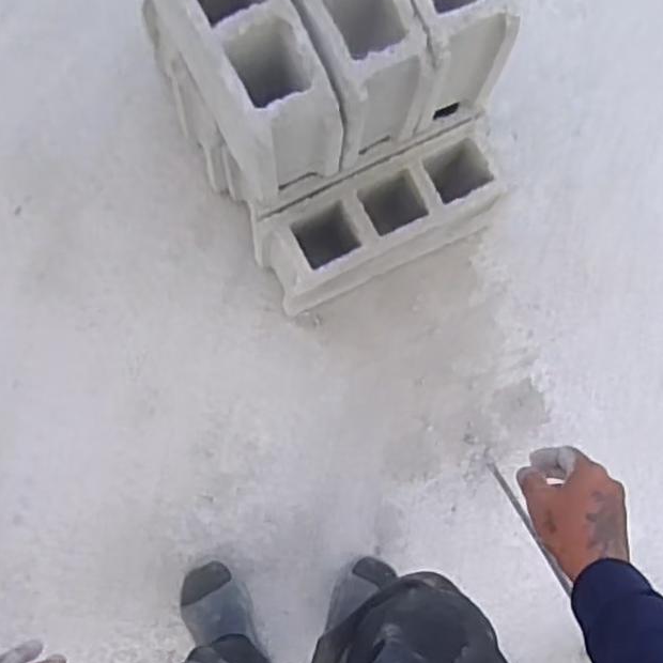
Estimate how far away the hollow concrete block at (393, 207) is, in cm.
113.6
